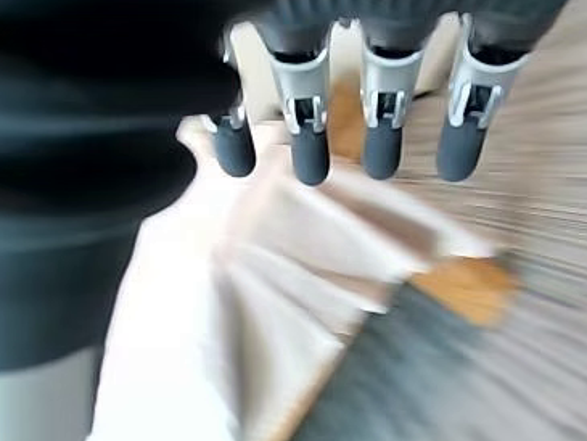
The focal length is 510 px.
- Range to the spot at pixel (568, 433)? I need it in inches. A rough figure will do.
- 28 in
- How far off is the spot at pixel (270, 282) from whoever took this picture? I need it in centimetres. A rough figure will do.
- 90 cm
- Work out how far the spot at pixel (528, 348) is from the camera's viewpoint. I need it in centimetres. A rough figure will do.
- 86 cm
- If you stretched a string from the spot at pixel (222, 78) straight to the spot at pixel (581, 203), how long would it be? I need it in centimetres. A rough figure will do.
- 103 cm
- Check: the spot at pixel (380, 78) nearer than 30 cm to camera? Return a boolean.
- True
